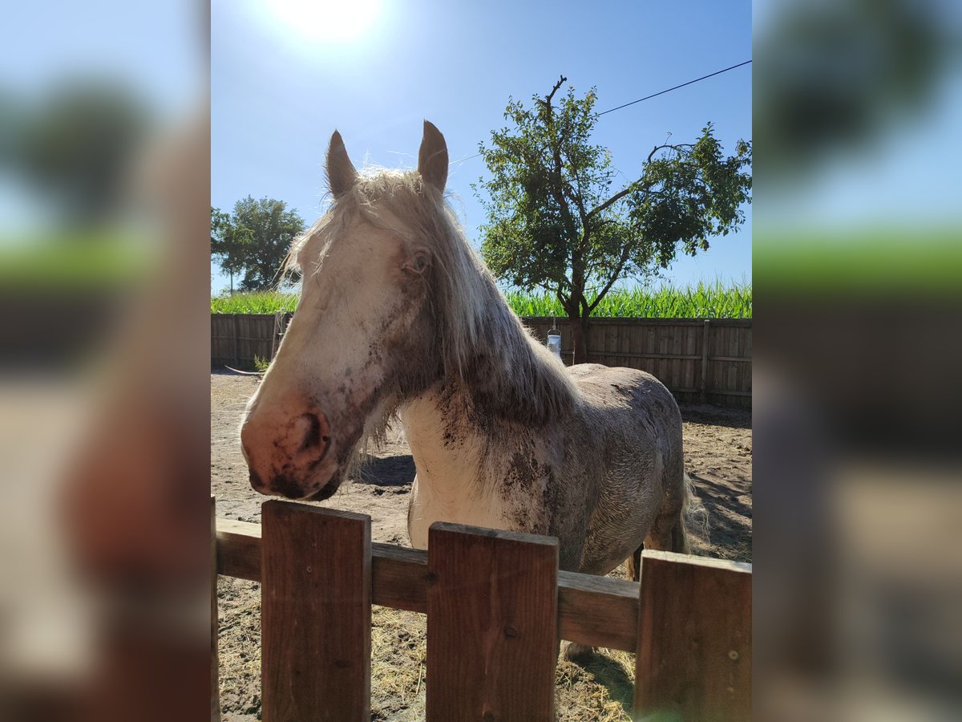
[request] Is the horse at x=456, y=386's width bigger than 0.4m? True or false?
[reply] true
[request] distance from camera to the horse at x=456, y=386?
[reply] 1.586m, roughly.
